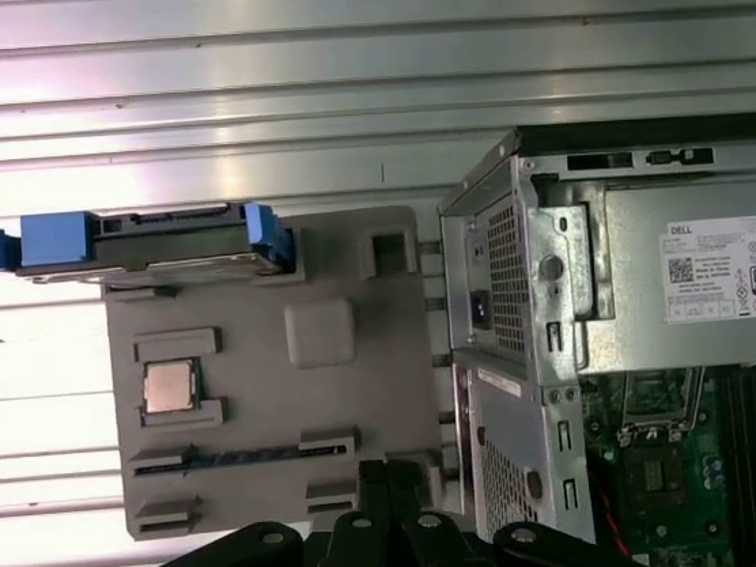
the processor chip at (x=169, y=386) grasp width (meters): 0.033
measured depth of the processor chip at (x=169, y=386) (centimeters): 35.5
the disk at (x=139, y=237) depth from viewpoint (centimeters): 22.2
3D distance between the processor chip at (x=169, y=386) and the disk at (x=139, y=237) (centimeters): 16.4
